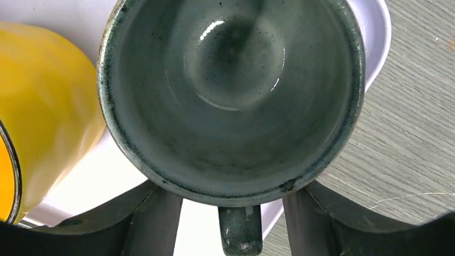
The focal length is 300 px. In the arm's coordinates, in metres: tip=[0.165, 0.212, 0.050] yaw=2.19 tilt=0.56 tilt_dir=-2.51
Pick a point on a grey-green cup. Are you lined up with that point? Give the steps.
Grey-green cup: pixel (230, 61)
Spot straight below the gripper: (231, 167)
Offset right in the picture ≈ 0.000 m
Offset up in the picture ≈ 0.052 m
Picture right, in the arm's axes = (cos(yaw), sin(yaw)) = (cos(2.19), sin(2.19)) = (-0.580, 0.814)
Picture up, in the arm's axes = (-sin(yaw), cos(yaw)) = (-0.814, -0.580)
Move = offset right * picture right + offset up * picture up = 0.000 * (-0.580, 0.814) + 0.052 * (-0.814, -0.580) = (-0.042, -0.030) m
New position = tip + move = (0.165, 0.212) + (-0.042, -0.030) = (0.123, 0.182) m
Distance to move = sqrt((-0.042)^2 + (-0.030)^2) = 0.052 m
Lined up (within 0.02 m)? 0.052 >= 0.02, so no
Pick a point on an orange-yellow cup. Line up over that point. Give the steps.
Orange-yellow cup: pixel (52, 122)
Spot straight below the gripper: (231, 167)
Offset right in the picture ≈ -0.070 m
Offset up in the picture ≈ 0.031 m
Picture right, in the arm's axes = (cos(yaw), sin(yaw)) = (cos(2.19), sin(2.19)) = (-0.580, 0.814)
Picture up, in the arm's axes = (-sin(yaw), cos(yaw)) = (-0.814, -0.580)
Move = offset right * picture right + offset up * picture up = -0.070 * (-0.580, 0.814) + 0.031 * (-0.814, -0.580) = (0.015, -0.075) m
New position = tip + move = (0.165, 0.212) + (0.015, -0.075) = (0.180, 0.137) m
Distance to move = sqrt(0.015^2 + (-0.075)^2) = 0.076 m
Lined up to begin with (within 0.02 m)? 0.076 >= 0.02, so no
